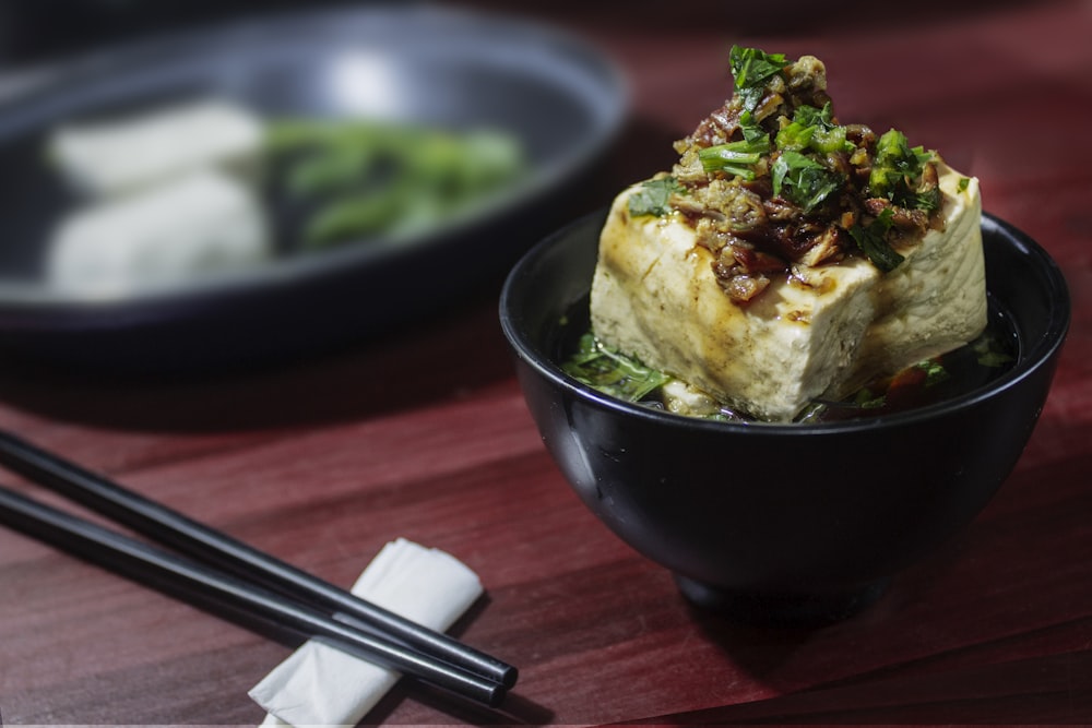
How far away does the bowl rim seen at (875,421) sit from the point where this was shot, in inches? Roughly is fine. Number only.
12
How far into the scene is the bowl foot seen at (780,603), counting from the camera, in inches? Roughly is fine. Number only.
14
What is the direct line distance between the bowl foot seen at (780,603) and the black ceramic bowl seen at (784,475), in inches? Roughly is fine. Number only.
2
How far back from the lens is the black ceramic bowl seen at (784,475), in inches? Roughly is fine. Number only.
12
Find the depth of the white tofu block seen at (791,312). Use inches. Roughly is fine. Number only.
12
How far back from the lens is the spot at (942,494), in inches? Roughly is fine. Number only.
12
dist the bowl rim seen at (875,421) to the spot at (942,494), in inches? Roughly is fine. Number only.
1
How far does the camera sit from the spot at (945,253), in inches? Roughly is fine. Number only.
13
